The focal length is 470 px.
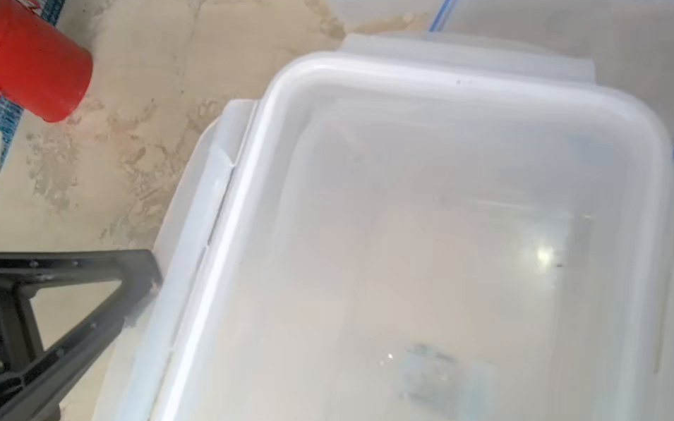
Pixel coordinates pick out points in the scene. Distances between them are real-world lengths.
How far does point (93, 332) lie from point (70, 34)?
0.530m

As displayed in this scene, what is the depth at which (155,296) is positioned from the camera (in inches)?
7.60

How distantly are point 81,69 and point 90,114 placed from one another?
5.4cm

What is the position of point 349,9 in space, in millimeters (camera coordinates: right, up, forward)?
(6, 133, 349)

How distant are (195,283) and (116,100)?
0.373 metres

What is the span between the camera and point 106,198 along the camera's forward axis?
0.442 m

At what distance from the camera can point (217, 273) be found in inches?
7.53

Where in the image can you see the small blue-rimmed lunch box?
(622, 32)

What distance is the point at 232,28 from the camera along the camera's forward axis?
0.441 meters

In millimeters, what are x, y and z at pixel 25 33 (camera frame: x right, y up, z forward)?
(-317, 168, 445)

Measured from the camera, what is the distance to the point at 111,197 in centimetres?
44.0

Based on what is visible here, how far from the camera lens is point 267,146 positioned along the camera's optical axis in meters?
0.201

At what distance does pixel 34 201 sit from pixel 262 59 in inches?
11.96

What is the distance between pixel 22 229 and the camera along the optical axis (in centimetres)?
48.1

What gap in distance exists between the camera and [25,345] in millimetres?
170
